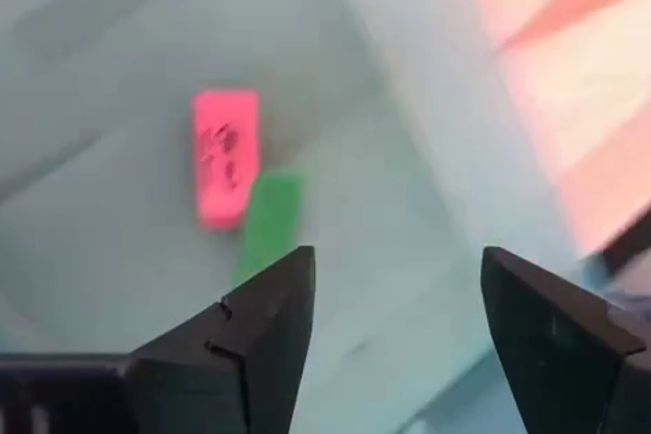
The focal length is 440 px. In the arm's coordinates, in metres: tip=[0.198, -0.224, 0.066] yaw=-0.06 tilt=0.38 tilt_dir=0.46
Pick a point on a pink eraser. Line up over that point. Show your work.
Pink eraser: at (225, 156)
Spot straight below the gripper: (324, 205)
Error right in the picture ~ -0.040 m
Error up in the picture ~ 0.024 m
Picture right, in the arm's axes = (cos(yaw), sin(yaw)) = (cos(-0.06), sin(-0.06)) = (0.998, -0.060)
Picture up, in the arm's axes = (-sin(yaw), cos(yaw)) = (0.060, 0.998)
Move = error right * picture right + error up * picture up = -0.040 * (0.998, -0.060) + 0.024 * (0.060, 0.998) = (-0.038, 0.026) m
Target = tip + move = (0.198, -0.224) + (-0.038, 0.026) = (0.160, -0.198) m
Length of the move = sqrt((-0.038)**2 + 0.026**2) = 0.046 m
Lined up already (within 0.02 m)? 0.046 >= 0.02, so no
